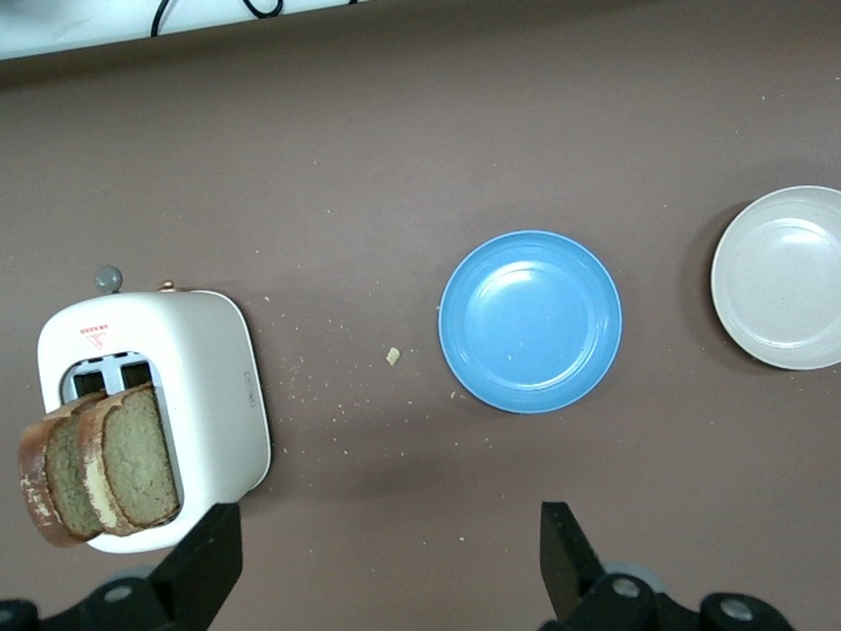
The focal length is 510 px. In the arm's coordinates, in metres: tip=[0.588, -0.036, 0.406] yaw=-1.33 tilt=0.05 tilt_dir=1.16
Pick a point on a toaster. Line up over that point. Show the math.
Toaster: pixel (179, 341)
Spot straight below the gripper: (430, 354)
Gap right in the image ≈ -0.209 m
Gap up in the image ≈ 0.034 m
Image right, in the arm's axes = (cos(yaw), sin(yaw)) = (cos(-1.33), sin(-1.33)) = (0.238, -0.971)
Image up, in the arm's axes = (-sin(yaw), cos(yaw)) = (0.971, 0.238)
Move = gap right × image right + gap up × image up = -0.209 × (0.238, -0.971) + 0.034 × (0.971, 0.238) = (-0.017, 0.211) m
New position = tip + move = (0.588, -0.036) + (-0.017, 0.211) = (0.571, 0.175) m
Length of the move = √((-0.017)² + 0.211²) = 0.212 m
Lined up already (within 0.02 m)? 0.212 ≥ 0.02, so no
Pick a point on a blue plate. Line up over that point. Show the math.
Blue plate: pixel (530, 318)
Spot straight below the gripper: (430, 354)
Gap right in the image ≈ 0.111 m
Gap up in the image ≈ 0.039 m
Image right, in the arm's axes = (cos(yaw), sin(yaw)) = (cos(-1.33), sin(-1.33)) = (0.238, -0.971)
Image up, in the arm's axes = (-sin(yaw), cos(yaw)) = (0.971, 0.238)
Move = gap right × image right + gap up × image up = 0.111 × (0.238, -0.971) + 0.039 × (0.971, 0.238) = (0.064, -0.098) m
New position = tip + move = (0.588, -0.036) + (0.064, -0.098) = (0.652, -0.134) m
Length of the move = √(0.064² + (-0.098)²) = 0.117 m
Lined up already (within 0.02 m)? 0.117 ≥ 0.02, so no
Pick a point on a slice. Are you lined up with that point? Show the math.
Slice: pixel (126, 469)
Spot straight below the gripper: (430, 354)
Gap right in the image ≈ -0.225 m
Gap up in the image ≈ -0.058 m
Image right, in the arm's axes = (cos(yaw), sin(yaw)) = (cos(-1.33), sin(-1.33)) = (0.238, -0.971)
Image up, in the arm's axes = (-sin(yaw), cos(yaw)) = (0.971, 0.238)
Move = gap right × image right + gap up × image up = -0.225 × (0.238, -0.971) + (-0.058) × (0.971, 0.238) = (-0.110, 0.205) m
New position = tip + move = (0.588, -0.036) + (-0.110, 0.205) = (0.478, 0.169) m
Length of the move = √((-0.110)² + 0.205²) = 0.233 m
Lined up (within 0.02 m)? 0.233 ≥ 0.02, so no
